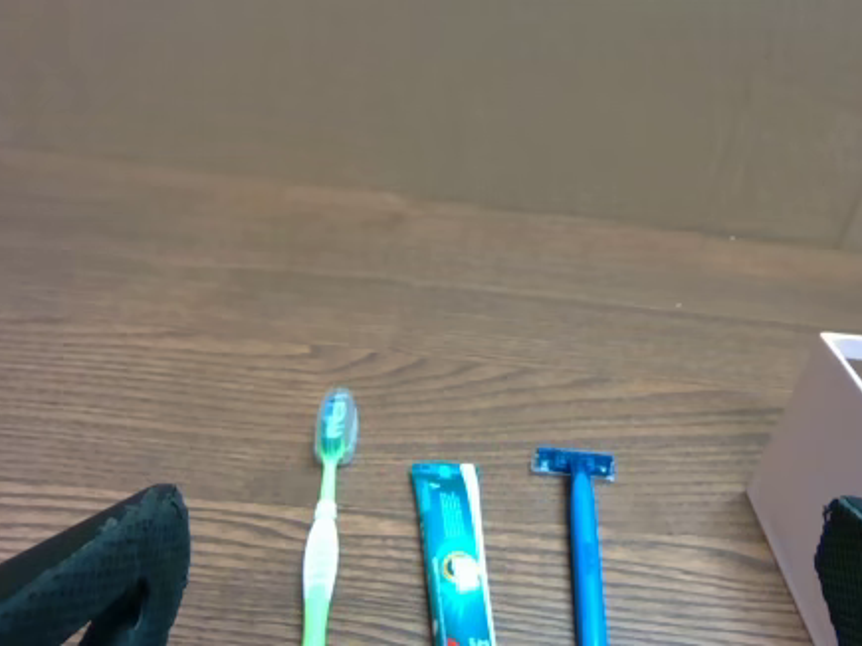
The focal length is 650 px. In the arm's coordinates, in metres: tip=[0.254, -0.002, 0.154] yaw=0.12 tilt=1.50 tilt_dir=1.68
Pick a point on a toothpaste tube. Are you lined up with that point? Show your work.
Toothpaste tube: pixel (448, 490)
Spot straight below the gripper: below the image
Gap right in the image ~ -0.004 m
Gap up in the image ~ 0.147 m
Image right, in the arm's axes = (cos(yaw), sin(yaw)) = (cos(0.12), sin(0.12)) = (0.993, 0.120)
Image up, in the arm's axes = (-sin(yaw), cos(yaw)) = (-0.120, 0.993)
Move = gap right * image right + gap up * image up = -0.004 * (0.993, 0.120) + 0.147 * (-0.120, 0.993) = (-0.022, 0.145) m
Target = tip + move = (0.254, -0.002) + (-0.022, 0.145) = (0.232, 0.143) m
Distance to move = sqrt((-0.022)**2 + 0.145**2) = 0.147 m
Lined up (within 0.02 m)? 0.147 >= 0.02, so no
